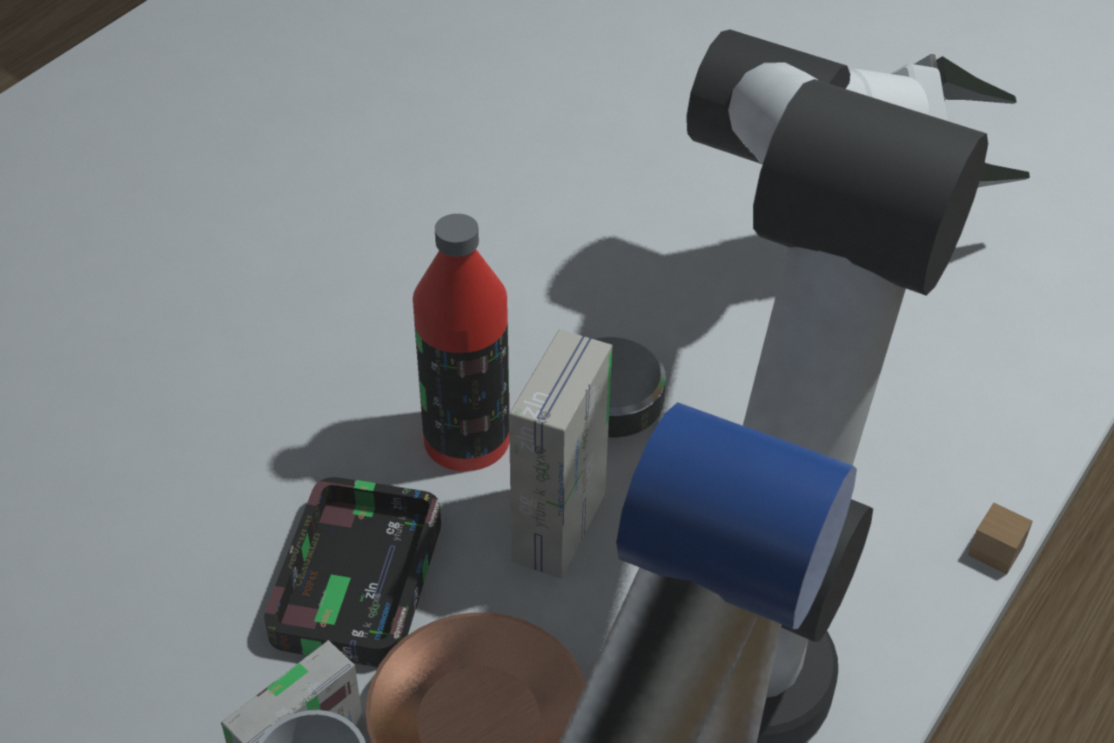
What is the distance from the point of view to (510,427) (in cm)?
104.0

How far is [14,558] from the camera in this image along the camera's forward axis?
1.145 meters

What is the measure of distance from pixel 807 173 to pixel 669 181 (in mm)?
647

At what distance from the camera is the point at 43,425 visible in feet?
4.053

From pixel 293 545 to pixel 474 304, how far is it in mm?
219

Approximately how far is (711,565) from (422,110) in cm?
91.4

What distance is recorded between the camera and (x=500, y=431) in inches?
47.03

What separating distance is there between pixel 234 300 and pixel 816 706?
1.997ft

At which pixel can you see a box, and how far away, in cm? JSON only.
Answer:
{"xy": [559, 451], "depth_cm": 103.7}

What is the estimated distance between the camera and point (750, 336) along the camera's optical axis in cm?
131.2

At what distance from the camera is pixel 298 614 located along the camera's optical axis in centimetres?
111.0

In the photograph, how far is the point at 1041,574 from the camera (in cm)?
221.7

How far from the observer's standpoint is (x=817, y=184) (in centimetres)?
80.8

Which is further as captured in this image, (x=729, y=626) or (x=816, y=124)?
(x=816, y=124)

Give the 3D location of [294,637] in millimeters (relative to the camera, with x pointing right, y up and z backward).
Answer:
(-180, -182, -1076)

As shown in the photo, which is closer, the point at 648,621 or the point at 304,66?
the point at 648,621

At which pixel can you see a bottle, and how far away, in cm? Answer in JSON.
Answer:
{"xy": [462, 351], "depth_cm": 111.3}

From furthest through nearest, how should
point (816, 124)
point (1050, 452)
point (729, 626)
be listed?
point (1050, 452), point (816, 124), point (729, 626)

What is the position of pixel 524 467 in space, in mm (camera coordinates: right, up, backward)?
(-22, -65, -1064)
